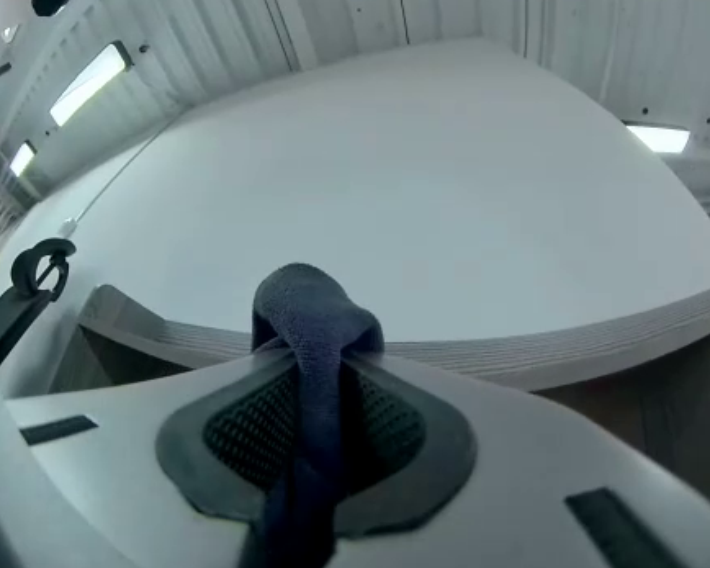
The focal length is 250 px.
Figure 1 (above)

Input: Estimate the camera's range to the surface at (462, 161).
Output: 40.3cm.
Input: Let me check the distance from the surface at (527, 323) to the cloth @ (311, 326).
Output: 26.2cm.
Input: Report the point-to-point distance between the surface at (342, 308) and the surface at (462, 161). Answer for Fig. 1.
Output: 42.5cm.
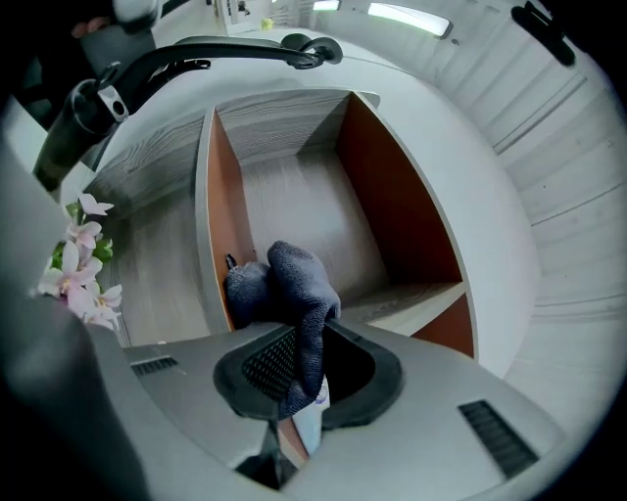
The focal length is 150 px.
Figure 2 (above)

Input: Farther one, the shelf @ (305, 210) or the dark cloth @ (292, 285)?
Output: The shelf.
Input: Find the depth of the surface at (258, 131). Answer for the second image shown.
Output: 20.0cm.
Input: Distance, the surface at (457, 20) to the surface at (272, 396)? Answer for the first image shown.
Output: 174.8cm.
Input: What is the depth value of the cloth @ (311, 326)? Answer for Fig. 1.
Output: 10.2cm.
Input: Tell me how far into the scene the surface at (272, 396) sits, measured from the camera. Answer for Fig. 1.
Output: 8.3cm.
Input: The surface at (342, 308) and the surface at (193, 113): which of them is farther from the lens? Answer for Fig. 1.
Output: The surface at (193, 113).
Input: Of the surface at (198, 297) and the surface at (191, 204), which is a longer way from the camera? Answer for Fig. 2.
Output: The surface at (191, 204).
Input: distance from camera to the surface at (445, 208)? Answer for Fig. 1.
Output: 35.8cm.
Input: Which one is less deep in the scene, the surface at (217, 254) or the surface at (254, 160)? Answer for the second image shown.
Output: The surface at (217, 254).
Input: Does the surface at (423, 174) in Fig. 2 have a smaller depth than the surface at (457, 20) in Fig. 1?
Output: Yes.
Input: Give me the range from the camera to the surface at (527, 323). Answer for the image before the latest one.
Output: 25.7cm.
